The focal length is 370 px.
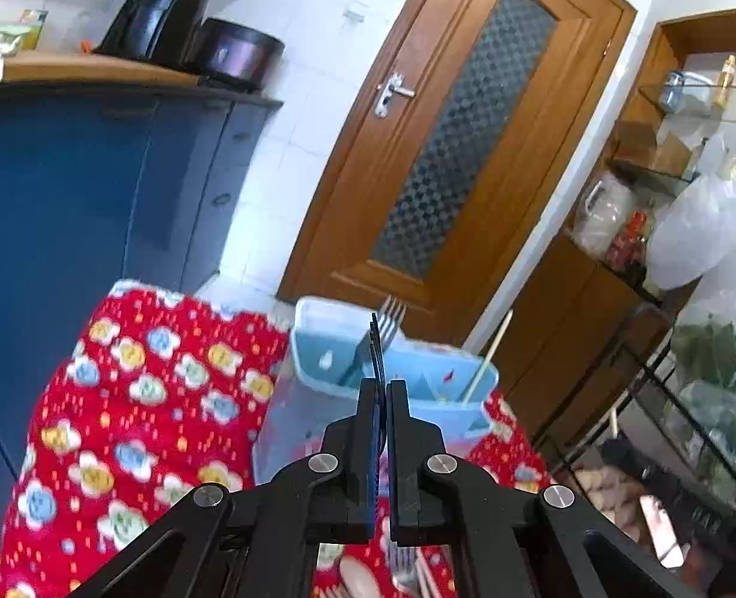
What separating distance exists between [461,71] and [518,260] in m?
0.816

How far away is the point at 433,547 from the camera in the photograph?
28.0 cm

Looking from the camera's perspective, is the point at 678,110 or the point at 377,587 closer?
the point at 377,587

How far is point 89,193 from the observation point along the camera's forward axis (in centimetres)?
48.1

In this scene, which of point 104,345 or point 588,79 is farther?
point 588,79

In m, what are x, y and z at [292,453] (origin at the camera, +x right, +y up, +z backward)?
(-0.056, -0.114, -0.253)

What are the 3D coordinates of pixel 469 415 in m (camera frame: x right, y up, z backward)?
(0.078, -0.091, -0.270)

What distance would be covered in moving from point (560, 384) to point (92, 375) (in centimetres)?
112.0

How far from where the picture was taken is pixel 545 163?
4.272ft

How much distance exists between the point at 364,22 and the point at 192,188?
2.872 feet

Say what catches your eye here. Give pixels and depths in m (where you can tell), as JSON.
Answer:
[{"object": "light blue utensil box", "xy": [429, 389], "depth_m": 0.332}, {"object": "pale spoon", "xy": [361, 585], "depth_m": 0.219}, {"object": "wooden door", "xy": [455, 140], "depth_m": 1.292}, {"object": "red flowered tablecloth", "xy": [154, 422], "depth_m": 0.281}, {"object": "metal fork", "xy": [375, 344]}]

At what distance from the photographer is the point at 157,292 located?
41.5 cm

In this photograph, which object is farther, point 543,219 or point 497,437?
point 543,219

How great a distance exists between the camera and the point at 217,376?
0.366 meters

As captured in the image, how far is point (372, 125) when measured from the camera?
1.264m

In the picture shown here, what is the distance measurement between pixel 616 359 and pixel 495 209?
1028 millimetres

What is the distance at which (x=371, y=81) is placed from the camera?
3.899 ft

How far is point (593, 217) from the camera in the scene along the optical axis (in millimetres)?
1128
